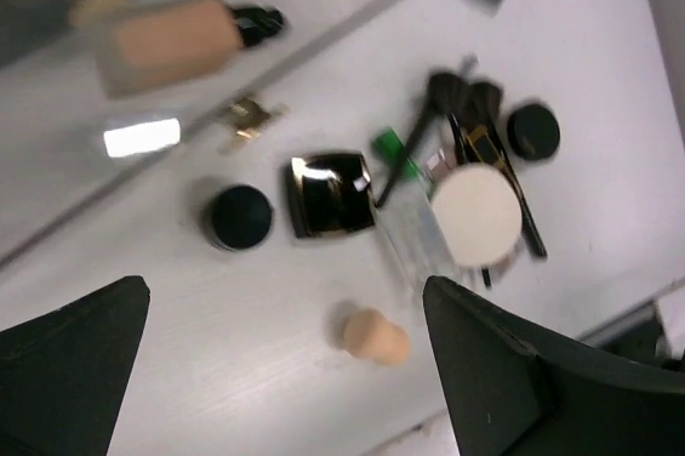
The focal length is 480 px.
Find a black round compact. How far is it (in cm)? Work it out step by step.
Pixel: (239, 216)
Edge pixels: (207, 233), (269, 203)
Span in pixels = sqrt((269 - 207)**2 + (233 - 203)**2) = 69 px
True span ~ 4.7 cm
Depth = focal length * true span / span in pixels = 480 * 4.7 / 69 = 32.7 cm
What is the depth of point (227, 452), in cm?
33.3
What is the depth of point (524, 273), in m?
0.461
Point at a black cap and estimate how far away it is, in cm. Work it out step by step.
Pixel: (257, 22)
Edge pixels: (253, 5), (267, 38)
Span in pixels = sqrt((267 - 253)**2 + (38 - 5)**2) = 36 px
True span ~ 1.8 cm
Depth = focal length * true span / span in pixels = 480 * 1.8 / 36 = 24.0 cm
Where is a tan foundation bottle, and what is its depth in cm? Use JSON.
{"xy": [150, 46], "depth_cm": 22.1}
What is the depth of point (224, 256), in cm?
34.4
